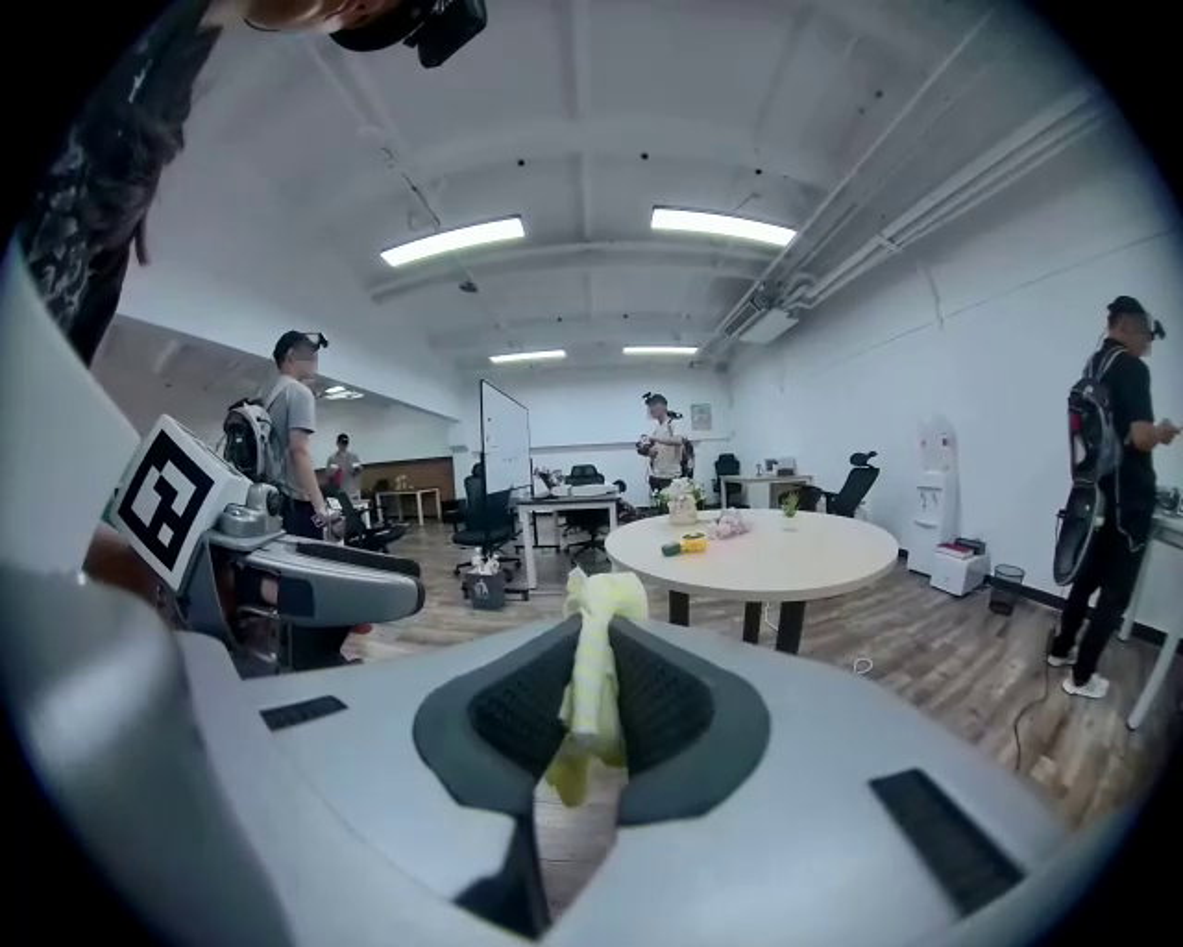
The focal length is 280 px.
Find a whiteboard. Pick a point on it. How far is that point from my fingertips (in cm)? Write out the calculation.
Where the fingertips would meet: pixel (580, 609), depth ~ 10.7 cm
Whiteboard: pixel (503, 418), depth ~ 249.8 cm
Forward = object depth - fingertip depth = 249.8 - 10.7 = 239.1 cm
Right of the fingertips ~ -86.8 cm
Down from the fingertips ~ -60.6 cm
Straight-line distance = sqrt(forward**2 + right**2 + down**2) = sqrt(239.1**2 + (-86.8)**2 + (-60.6)**2) = 261.5 cm
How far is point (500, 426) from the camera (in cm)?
241.1
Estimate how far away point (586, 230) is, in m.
2.518
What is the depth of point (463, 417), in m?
5.450
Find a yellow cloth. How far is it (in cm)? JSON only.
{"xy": [588, 711], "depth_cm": 8.0}
